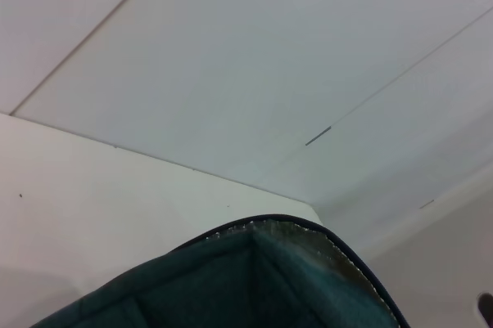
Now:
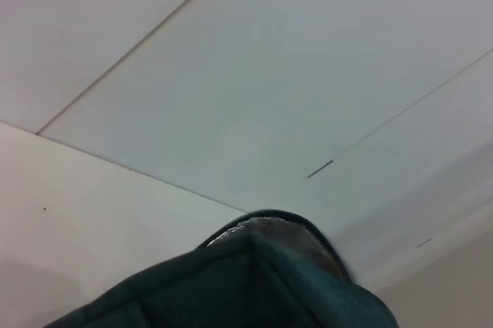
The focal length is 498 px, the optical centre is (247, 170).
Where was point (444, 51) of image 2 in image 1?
[447, 7]
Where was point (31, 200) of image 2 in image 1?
[6, 188]
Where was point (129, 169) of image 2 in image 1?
[115, 146]
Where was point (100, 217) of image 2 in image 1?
[83, 201]
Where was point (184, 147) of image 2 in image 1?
[172, 121]
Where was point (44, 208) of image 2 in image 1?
[21, 197]
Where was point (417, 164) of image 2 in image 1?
[419, 126]
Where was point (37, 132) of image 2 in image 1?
[10, 113]
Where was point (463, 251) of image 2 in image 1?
[466, 209]
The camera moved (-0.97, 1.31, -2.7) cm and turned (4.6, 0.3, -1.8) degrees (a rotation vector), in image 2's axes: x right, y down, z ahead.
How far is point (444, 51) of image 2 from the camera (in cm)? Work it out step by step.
In image 1: (447, 7)
Lens distortion: small
Without the rotation = (447, 7) rotated by (-4.6, -0.3, 1.8) degrees = (444, 57)
Parallax in y = 57 - 51 = 6 px, too small to triangulate
Depth ~ 57.9 cm
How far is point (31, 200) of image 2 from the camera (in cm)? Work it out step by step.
In image 1: (6, 188)
Lens distortion: small
Without the rotation = (6, 188) rotated by (-4.6, -0.3, 1.8) degrees = (0, 221)
Parallax in x = 0 - 31 = -31 px
Pixels from centre = 0 - 247 = -247 px
Depth = (focal length * move right - pixels from centre * move ahead) / parallax = (498 * (-0.97) - (-247) * (-2.7)) / (-31) = (-483.06 - 666.9) / (-31) = -1149.96 / (-31) = 37.1 cm
